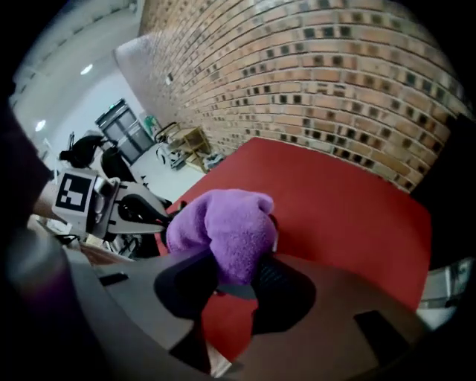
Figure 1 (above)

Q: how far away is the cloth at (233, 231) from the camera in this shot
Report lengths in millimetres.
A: 80 millimeters
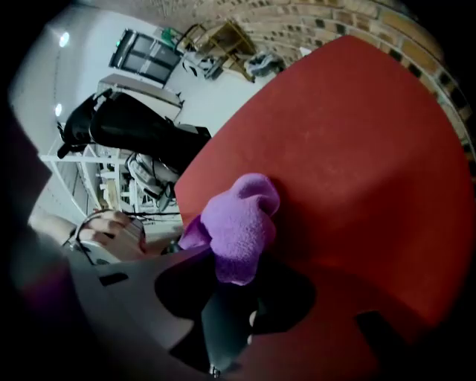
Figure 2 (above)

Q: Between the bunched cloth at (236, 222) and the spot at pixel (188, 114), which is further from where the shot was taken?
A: the spot at pixel (188, 114)
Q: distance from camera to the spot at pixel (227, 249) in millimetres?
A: 78 millimeters
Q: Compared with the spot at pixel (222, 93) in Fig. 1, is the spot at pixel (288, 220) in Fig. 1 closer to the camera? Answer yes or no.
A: yes
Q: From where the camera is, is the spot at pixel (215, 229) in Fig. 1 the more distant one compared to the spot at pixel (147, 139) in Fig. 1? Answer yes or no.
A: no
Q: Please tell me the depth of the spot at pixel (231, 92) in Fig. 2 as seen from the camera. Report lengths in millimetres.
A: 1171 millimeters
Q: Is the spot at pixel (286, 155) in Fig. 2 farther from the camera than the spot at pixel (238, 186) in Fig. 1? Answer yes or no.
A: no
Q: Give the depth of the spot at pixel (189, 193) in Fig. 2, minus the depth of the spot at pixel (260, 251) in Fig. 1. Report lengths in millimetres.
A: 207 millimeters
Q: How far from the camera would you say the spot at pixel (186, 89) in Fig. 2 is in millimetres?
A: 1946 millimeters
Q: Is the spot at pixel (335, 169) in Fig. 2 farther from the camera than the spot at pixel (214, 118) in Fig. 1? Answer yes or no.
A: no
